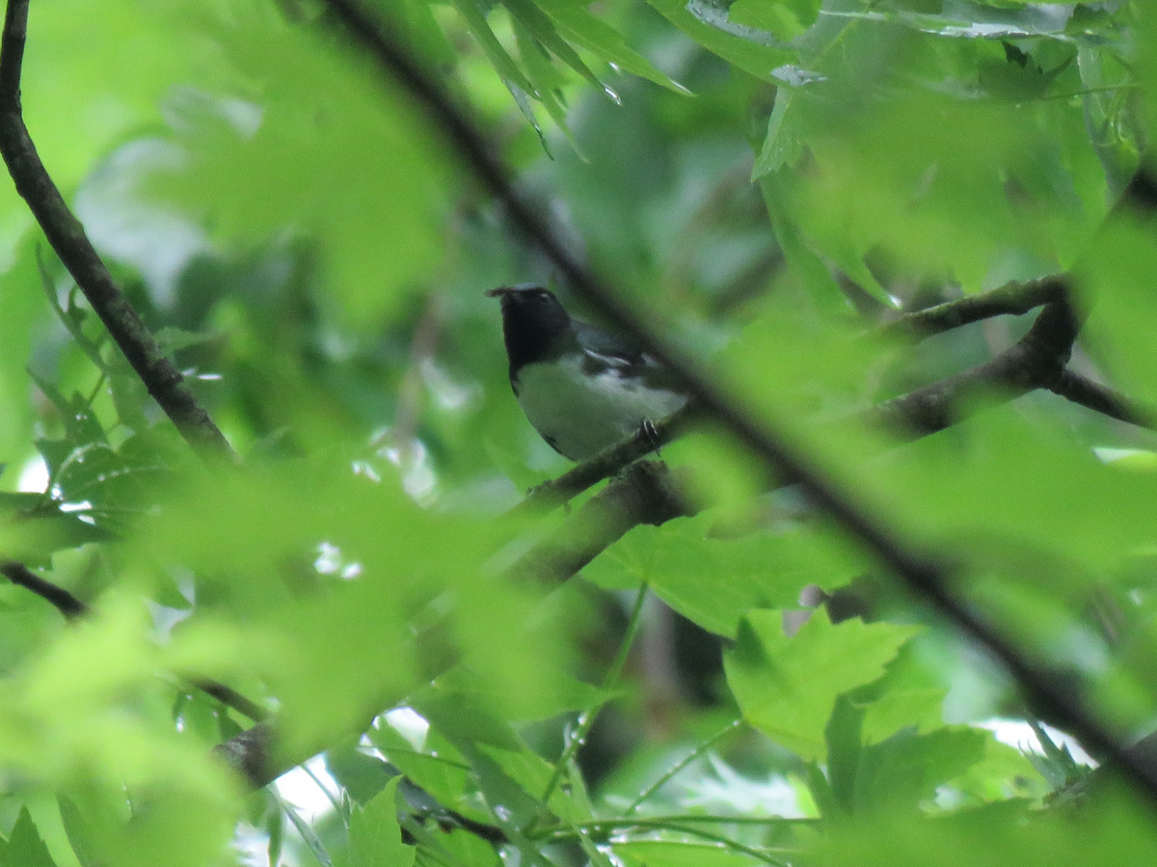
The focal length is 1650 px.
The bird has a depth from the camera of 52.9 centimeters.
The surface at (x=293, y=203) has a depth from the camera of 21.9 centimeters.
The surface at (x=61, y=523) has a depth from the camera of 33.6 centimeters.
The surface at (x=768, y=378) has a depth from the camera of 22.3 centimeters.
